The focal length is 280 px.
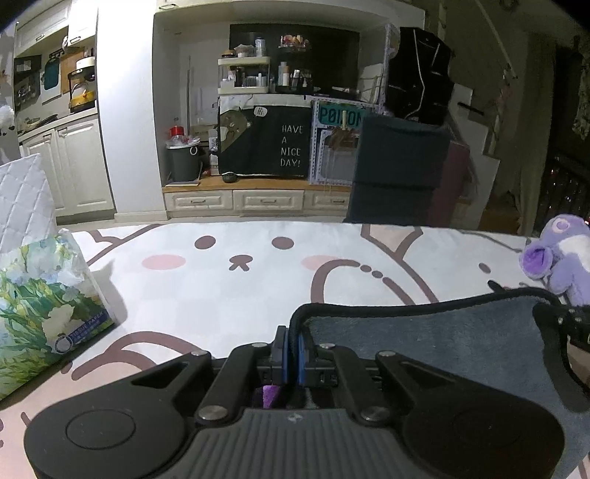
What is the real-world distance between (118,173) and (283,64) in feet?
4.44

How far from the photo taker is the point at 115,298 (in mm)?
222

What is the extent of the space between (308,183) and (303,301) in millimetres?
1721

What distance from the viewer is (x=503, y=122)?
1499 mm

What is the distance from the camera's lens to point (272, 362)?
100 millimetres

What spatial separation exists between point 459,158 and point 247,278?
184.1 centimetres

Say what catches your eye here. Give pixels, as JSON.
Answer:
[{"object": "grey towel", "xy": [423, 331]}]

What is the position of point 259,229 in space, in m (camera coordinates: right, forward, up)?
(-0.042, 0.327, 0.048)

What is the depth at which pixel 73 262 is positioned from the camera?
15.8 cm

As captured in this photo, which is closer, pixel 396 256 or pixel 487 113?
pixel 396 256

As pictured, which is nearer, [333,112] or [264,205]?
[333,112]

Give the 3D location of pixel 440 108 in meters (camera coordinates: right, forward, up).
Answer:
(0.984, 1.428, 1.081)

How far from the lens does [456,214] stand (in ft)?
6.64

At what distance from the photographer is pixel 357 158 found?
2.892 feet

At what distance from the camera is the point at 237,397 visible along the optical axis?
0.222ft

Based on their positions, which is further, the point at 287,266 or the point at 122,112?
the point at 122,112

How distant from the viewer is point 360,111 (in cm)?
154.4

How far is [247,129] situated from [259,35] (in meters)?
0.80
